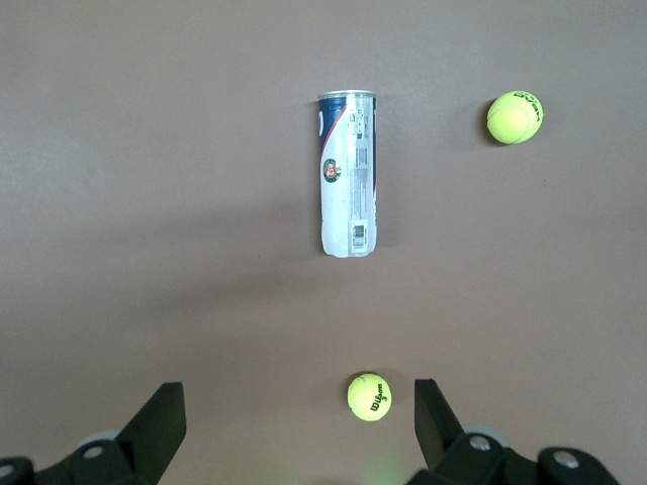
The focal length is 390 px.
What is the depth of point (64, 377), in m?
0.623
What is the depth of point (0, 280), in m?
0.584
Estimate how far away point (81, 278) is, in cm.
58.6
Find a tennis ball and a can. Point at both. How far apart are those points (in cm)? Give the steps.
Tennis ball: pixel (516, 115), depth ≈ 48.9 cm
Can: pixel (347, 111), depth ≈ 46.6 cm
Difference in the image plane ≈ 21.4 cm
Depth difference = 48.9 - 46.6 = 2.3 cm
Distance = √(difference in the image plane² + depth difference²) = √(21.4² + 2.3²) = 21.5 cm
